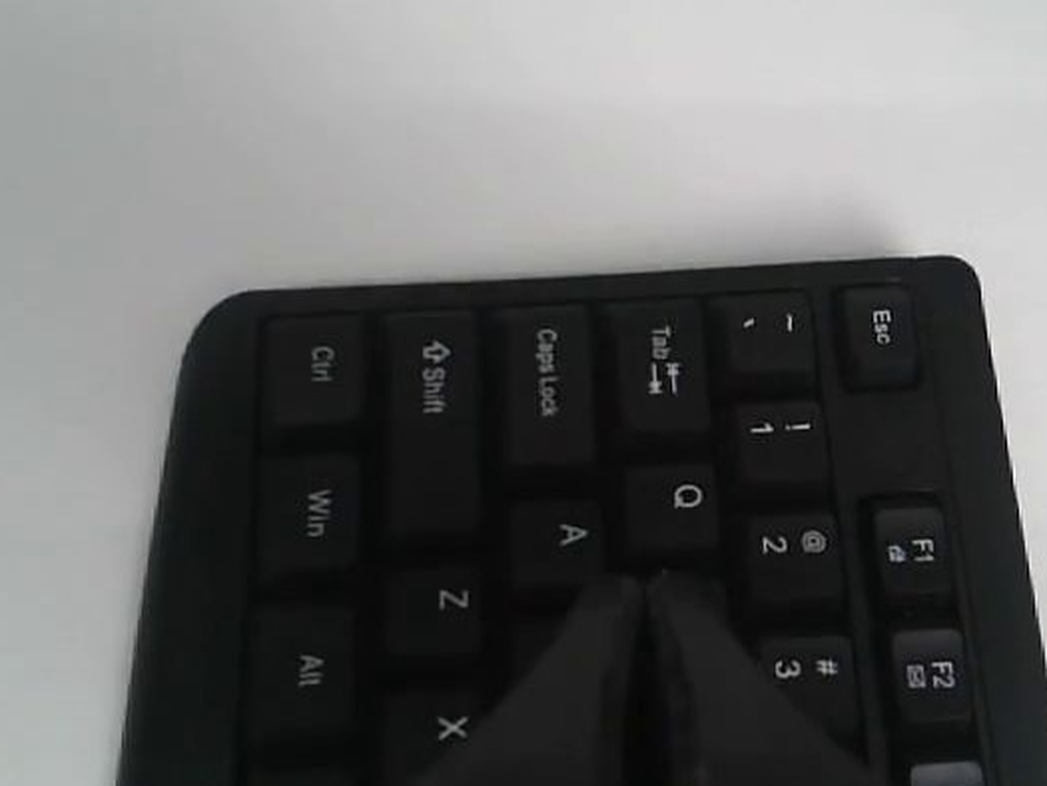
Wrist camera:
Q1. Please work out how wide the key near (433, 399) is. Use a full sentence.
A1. The real width of the key near (433, 399) is roughly 14 millimetres.

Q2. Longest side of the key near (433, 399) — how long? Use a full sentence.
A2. The longest visible dimension of the key near (433, 399) is 38 millimetres.

